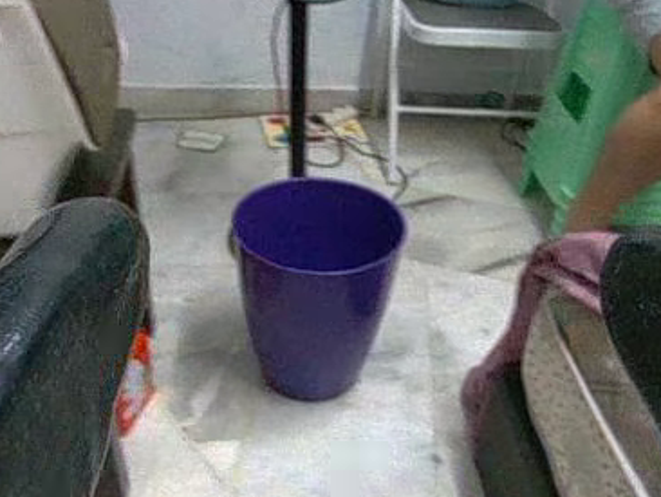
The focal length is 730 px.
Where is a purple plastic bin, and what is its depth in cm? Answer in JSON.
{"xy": [304, 304], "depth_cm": 99.6}
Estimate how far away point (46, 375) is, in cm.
6.6
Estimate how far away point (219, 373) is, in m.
1.18
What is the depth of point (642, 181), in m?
1.21
